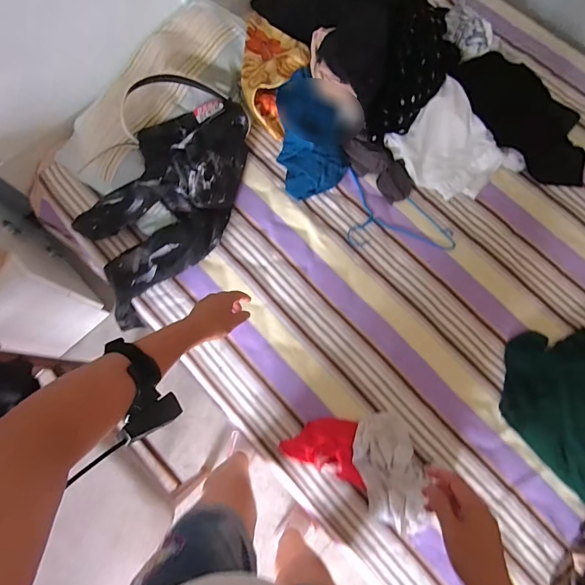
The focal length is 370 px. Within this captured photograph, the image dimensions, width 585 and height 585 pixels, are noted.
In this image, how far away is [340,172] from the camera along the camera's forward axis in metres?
1.010

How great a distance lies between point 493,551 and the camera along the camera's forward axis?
39.5 centimetres

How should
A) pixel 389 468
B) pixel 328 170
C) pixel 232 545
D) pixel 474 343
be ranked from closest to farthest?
pixel 232 545, pixel 389 468, pixel 474 343, pixel 328 170

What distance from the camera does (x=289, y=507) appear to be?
3.915 ft

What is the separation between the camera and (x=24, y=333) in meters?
1.015

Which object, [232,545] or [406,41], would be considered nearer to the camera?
[232,545]

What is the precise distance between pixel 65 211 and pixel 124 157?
23.2 cm

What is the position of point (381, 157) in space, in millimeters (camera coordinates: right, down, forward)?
(240, -367, 993)

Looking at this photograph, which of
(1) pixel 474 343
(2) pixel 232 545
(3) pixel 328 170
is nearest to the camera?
(2) pixel 232 545

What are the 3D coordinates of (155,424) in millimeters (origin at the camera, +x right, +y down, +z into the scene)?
(-158, 153, 424)

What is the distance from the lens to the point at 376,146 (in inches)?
39.03

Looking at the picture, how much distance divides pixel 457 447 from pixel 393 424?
153 millimetres

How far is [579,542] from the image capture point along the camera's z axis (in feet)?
2.485

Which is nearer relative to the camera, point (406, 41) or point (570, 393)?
point (570, 393)

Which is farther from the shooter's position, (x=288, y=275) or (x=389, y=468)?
(x=288, y=275)

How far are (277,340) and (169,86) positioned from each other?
0.732 metres

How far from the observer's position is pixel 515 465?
81.8cm

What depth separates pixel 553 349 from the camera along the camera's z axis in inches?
34.23

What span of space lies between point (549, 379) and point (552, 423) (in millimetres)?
93

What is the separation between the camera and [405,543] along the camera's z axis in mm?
789

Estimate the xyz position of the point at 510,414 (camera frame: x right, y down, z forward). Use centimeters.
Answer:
(50.1, 27.9, 84.2)

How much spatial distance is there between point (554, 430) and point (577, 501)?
0.148 metres

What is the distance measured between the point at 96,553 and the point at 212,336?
619 mm
